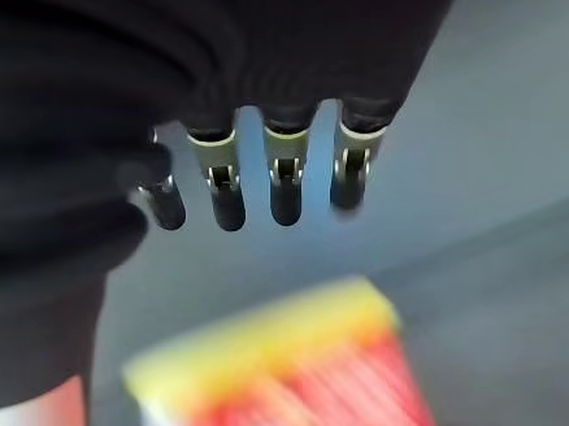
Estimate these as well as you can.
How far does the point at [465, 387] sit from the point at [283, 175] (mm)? Looks like 197 millimeters.
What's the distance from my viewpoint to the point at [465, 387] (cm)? 25.8 centimeters, roughly.
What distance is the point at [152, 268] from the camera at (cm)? Somewhere near 35.0 centimeters.
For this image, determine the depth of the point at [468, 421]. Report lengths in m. I'd say 0.253 meters.
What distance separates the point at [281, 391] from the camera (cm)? Somewhere near 10.8 centimeters.
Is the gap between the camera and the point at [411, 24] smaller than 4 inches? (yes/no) Yes.
